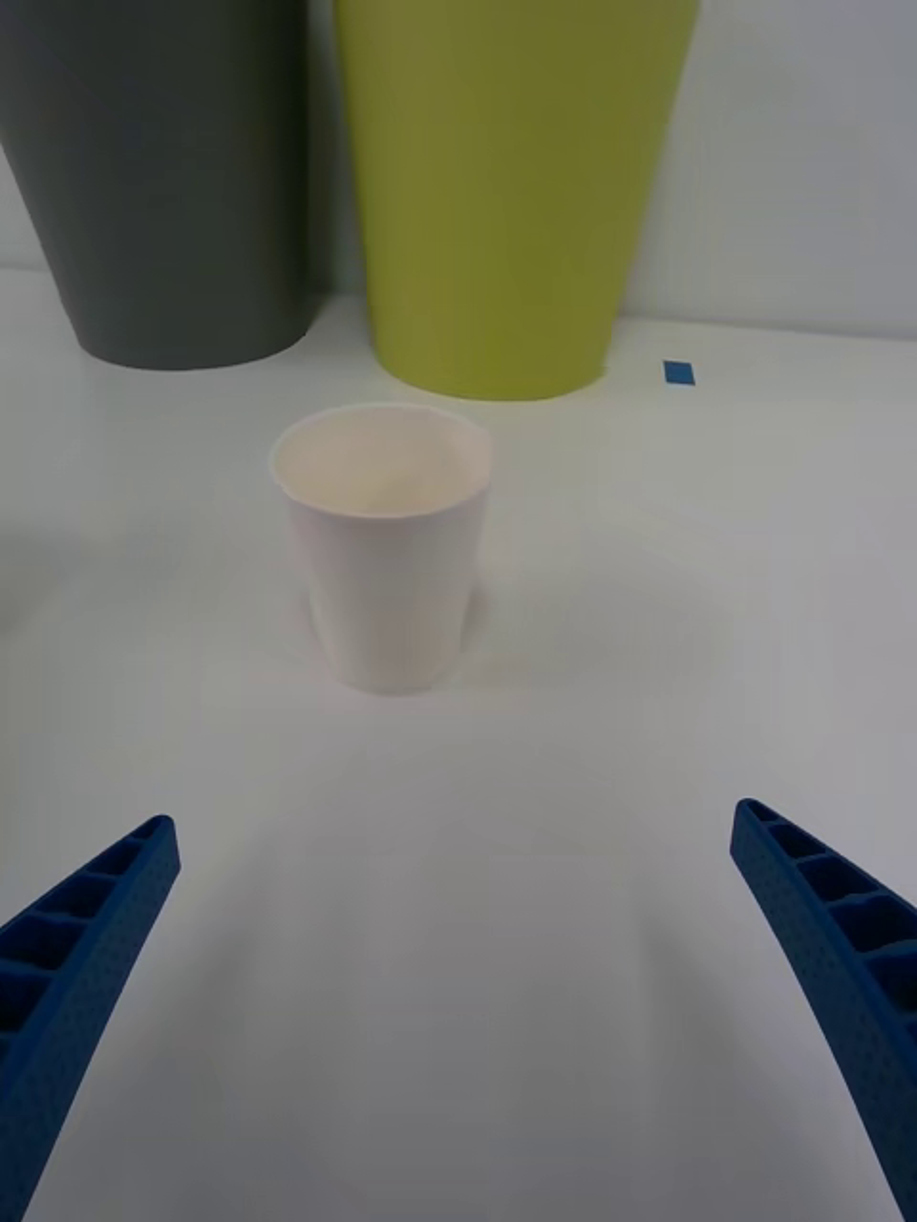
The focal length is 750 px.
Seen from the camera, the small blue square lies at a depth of 0.501 meters.
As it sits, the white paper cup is 0.083 meters tall.
